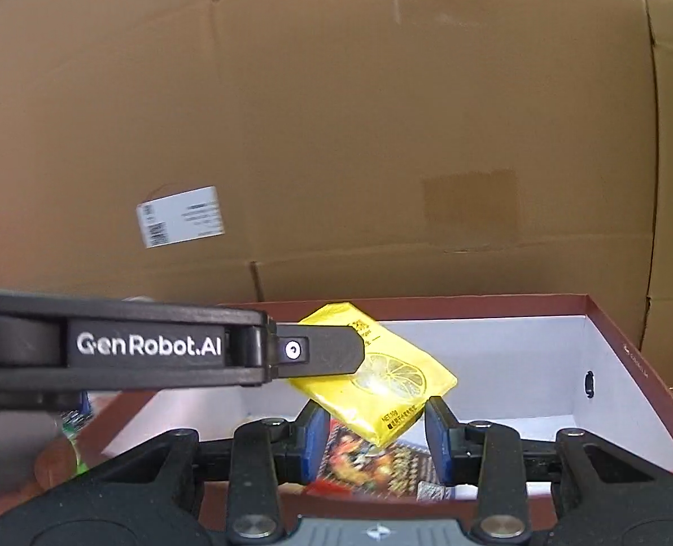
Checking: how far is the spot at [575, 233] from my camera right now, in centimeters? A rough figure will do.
Roughly 28 cm.
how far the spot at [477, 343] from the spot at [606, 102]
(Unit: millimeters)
Roughly 207 mm.
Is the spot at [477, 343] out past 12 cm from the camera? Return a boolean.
True
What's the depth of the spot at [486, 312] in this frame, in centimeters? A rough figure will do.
Roughly 28 cm.
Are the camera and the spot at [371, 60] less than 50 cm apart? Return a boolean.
True
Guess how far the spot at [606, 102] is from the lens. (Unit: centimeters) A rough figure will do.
Roughly 24 cm.
